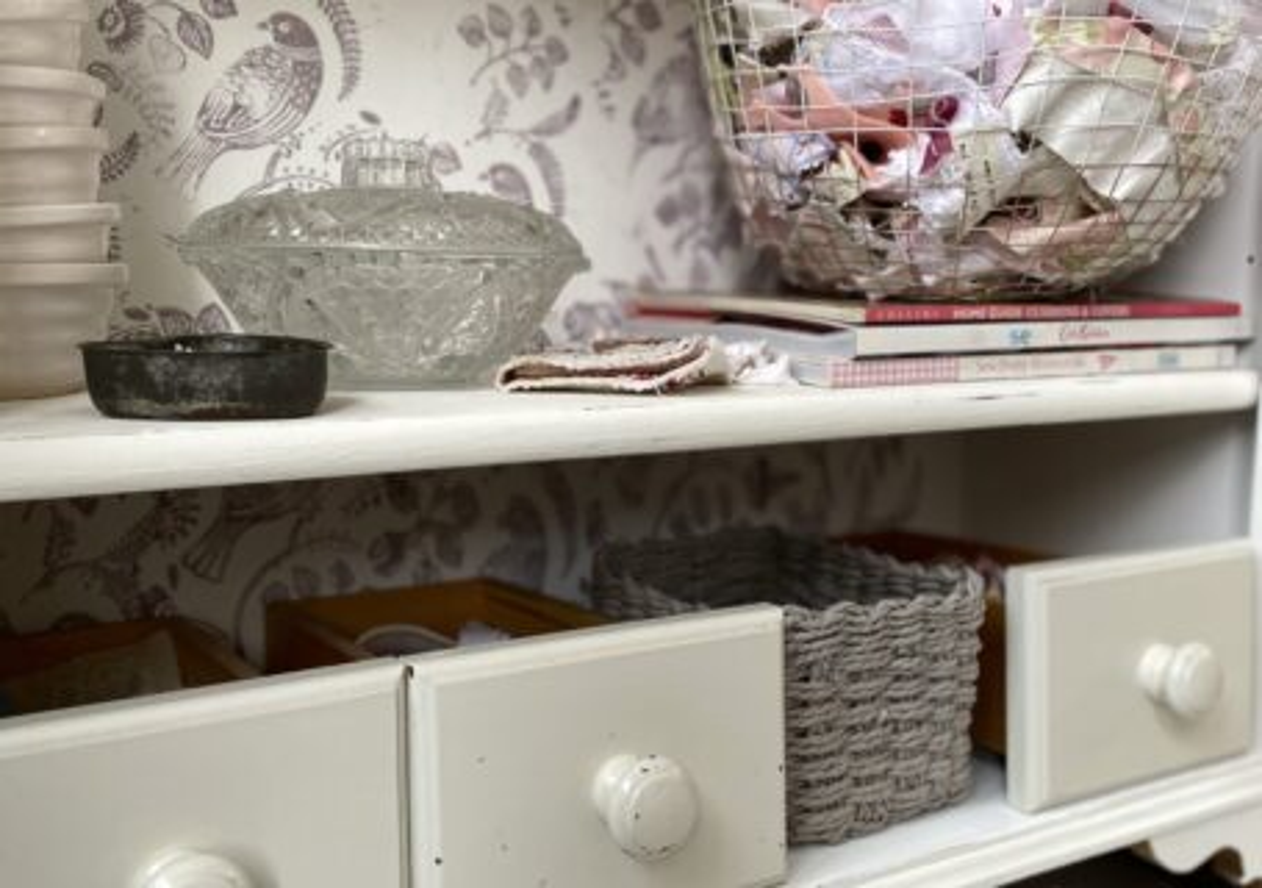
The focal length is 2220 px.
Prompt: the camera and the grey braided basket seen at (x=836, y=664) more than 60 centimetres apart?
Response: yep

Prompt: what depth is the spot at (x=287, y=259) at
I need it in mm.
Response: about 993 millimetres

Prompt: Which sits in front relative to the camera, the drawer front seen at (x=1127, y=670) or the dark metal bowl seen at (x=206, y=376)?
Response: the dark metal bowl

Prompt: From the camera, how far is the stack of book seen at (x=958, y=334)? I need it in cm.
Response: about 107.4 centimetres

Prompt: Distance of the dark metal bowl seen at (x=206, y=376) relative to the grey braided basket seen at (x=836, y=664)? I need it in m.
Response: about 0.324 metres

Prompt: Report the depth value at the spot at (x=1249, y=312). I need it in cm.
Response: about 115.9 centimetres

